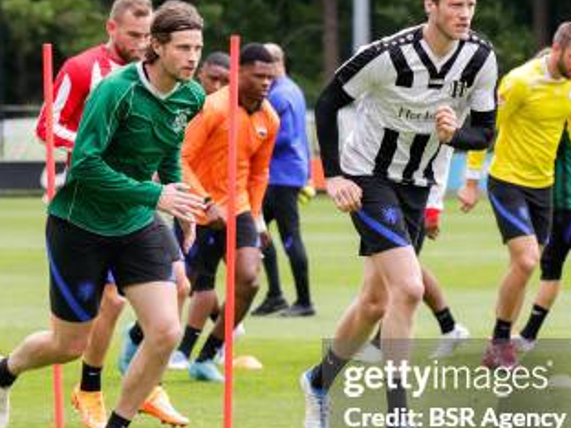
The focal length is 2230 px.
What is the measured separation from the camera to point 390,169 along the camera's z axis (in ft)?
33.4

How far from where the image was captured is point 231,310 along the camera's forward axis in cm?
1041

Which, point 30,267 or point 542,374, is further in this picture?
point 30,267

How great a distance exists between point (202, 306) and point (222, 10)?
52716 mm

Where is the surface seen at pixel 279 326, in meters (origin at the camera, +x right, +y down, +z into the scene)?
(-0.05, 0.87, 17.24)

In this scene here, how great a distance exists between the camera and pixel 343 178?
32.9ft

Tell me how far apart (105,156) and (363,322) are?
176cm

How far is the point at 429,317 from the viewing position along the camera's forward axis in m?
17.9

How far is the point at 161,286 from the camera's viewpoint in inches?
369

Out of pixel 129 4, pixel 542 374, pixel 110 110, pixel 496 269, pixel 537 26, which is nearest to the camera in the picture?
pixel 110 110

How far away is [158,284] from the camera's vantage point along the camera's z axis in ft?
30.7

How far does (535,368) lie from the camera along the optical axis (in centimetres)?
1328

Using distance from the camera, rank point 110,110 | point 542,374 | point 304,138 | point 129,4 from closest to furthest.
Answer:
1. point 110,110
2. point 129,4
3. point 542,374
4. point 304,138

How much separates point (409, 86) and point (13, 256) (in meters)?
16.9

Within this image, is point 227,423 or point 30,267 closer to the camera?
point 227,423

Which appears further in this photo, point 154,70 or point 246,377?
point 246,377

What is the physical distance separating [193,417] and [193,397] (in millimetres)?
962

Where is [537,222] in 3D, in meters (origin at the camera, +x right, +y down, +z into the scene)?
(1.58, 0.05, 14.05)

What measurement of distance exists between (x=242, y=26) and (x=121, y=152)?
59.1m

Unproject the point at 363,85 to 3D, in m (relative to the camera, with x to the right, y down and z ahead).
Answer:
(0.35, -0.58, 10.06)

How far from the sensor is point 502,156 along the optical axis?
46.2 feet

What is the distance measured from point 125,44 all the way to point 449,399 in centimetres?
238

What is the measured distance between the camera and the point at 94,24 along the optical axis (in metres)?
61.1
